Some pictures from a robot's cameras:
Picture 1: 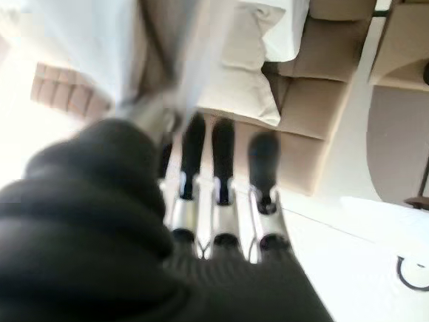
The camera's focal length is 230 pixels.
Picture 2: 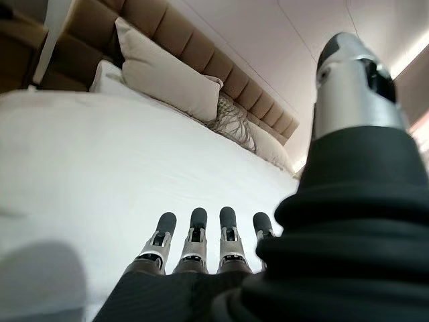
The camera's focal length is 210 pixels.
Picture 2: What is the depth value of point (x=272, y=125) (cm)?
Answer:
It's roughly 208.2 cm from the lens.
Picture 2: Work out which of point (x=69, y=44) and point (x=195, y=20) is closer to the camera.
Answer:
Point (x=69, y=44) is nearer the lens.
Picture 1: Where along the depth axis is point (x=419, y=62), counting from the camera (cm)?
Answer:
It's roughly 70.0 cm from the lens.
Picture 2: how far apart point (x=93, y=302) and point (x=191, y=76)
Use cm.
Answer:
Estimated: 122.6 cm.
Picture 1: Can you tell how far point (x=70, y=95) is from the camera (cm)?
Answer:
Approximately 140.7 cm.
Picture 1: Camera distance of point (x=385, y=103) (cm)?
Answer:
Approximately 83.1 cm.
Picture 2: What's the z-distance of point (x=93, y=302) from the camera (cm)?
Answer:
Estimated at 26.2 cm.
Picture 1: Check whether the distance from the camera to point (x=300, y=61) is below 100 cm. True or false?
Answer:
True.
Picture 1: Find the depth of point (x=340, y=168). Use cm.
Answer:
It's about 88.3 cm away.
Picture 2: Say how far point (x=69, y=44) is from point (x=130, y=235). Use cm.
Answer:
115.7 cm or so.
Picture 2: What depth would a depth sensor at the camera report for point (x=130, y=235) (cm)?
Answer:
Close to 31.6 cm.
